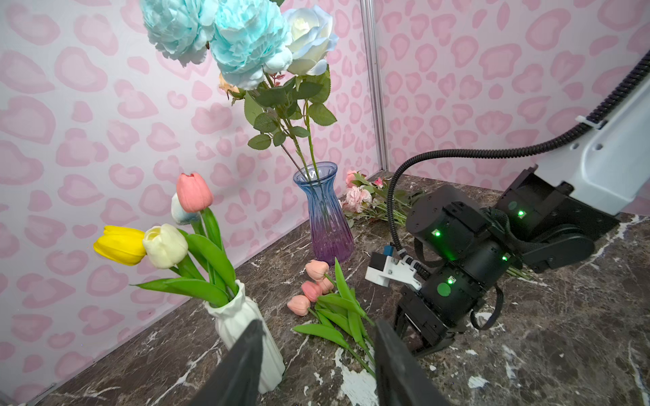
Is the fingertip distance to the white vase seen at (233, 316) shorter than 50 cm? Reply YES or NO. YES
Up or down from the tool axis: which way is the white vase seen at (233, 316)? In the gripper's frame, pointing straight at the white vase seen at (233, 316) requires the gripper to move down.
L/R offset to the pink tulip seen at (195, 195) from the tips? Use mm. From here, 137 mm to the left.
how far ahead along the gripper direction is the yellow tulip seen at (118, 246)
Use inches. Around 4.8 in forward.
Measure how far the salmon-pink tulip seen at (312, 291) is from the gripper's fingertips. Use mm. The salmon-pink tulip seen at (312, 291) is 394 mm away.
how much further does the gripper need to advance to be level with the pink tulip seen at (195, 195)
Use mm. About 169 mm along the axis.
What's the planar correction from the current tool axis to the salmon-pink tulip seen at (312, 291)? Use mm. To line the gripper up with the salmon-pink tulip seen at (312, 291) in its own frame, it should move 10 mm to the left and 277 mm down.
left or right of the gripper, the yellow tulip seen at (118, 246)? The answer is left.
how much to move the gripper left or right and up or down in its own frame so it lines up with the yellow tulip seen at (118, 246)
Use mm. The in-plane displacement from the gripper axis to the yellow tulip seen at (118, 246) amounts to 198 mm to the left and 50 mm down.
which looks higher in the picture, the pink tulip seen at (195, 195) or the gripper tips In the picture, the pink tulip seen at (195, 195) appears higher than the gripper tips.
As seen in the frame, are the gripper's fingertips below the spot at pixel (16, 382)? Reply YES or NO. NO.
